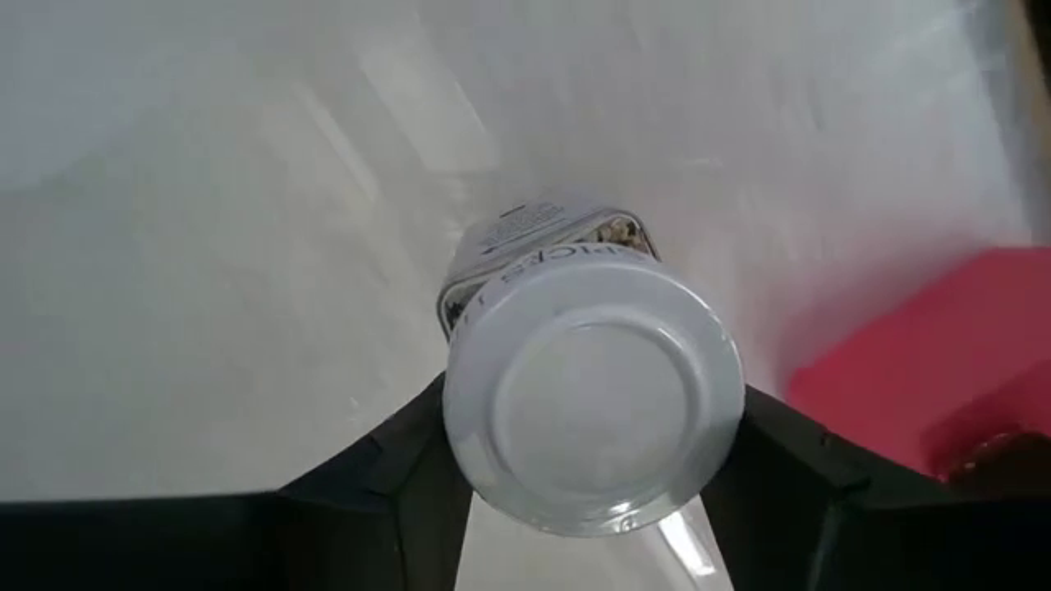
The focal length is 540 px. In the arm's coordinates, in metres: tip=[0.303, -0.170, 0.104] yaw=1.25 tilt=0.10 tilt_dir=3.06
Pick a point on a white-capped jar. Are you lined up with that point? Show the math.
White-capped jar: pixel (590, 404)
Where the gripper would land: (586, 386)
Gap right in the image ≈ -0.002 m
Gap up in the image ≈ 0.009 m (measured parallel to the ground, though from here the point appears below the landing spot)
Image right, in the arm's axes = (cos(yaw), sin(yaw)) = (cos(1.25), sin(1.25)) = (0.315, 0.949)
Image up, in the arm's axes = (-sin(yaw), cos(yaw)) = (-0.949, 0.315)
Move = gap right × image right + gap up × image up = -0.002 × (0.315, 0.949) + 0.009 × (-0.949, 0.315) = (-0.009, 0.001) m
Goal = tip + move = (0.303, -0.170) + (-0.009, 0.001) = (0.294, -0.169) m
Distance to move = √((-0.009)² + 0.001²) = 0.009 m
Lined up (within 0.02 m)? 0.009 < 0.02, so yes
